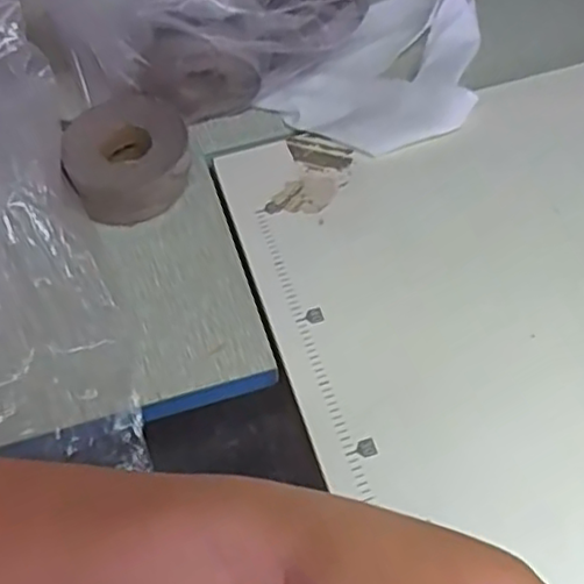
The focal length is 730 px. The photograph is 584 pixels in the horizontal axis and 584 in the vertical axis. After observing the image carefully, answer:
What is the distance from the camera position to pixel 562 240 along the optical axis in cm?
53.6

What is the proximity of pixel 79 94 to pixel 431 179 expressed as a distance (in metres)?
0.316

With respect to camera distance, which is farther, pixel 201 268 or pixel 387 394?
pixel 201 268

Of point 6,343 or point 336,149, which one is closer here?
point 6,343

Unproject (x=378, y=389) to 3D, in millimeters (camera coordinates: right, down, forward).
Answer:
(55, 62, 469)

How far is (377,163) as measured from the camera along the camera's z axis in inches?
22.47

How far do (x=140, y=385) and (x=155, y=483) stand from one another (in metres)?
0.152

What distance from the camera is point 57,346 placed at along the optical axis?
0.472 m

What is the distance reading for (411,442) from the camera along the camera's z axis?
1.473 ft

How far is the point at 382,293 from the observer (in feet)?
1.670

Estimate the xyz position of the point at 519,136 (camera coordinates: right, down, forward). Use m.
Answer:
(0.178, -0.122, 0.578)

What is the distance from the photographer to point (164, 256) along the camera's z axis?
0.533 meters

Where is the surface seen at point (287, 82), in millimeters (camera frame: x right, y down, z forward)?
(-4, -175, 610)

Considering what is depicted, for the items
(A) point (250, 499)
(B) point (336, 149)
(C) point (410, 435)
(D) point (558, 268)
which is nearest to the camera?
(A) point (250, 499)

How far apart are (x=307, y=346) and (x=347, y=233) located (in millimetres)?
97

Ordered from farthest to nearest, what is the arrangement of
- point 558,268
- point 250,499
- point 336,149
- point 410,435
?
point 336,149 > point 558,268 > point 410,435 > point 250,499

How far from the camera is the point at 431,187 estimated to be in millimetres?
557

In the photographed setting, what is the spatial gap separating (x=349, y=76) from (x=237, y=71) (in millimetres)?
112

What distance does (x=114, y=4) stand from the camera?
0.539 meters

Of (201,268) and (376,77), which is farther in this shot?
(376,77)

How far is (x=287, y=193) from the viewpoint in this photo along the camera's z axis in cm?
55.5

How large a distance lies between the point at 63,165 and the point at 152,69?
0.340 ft

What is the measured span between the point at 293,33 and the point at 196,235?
0.173 meters
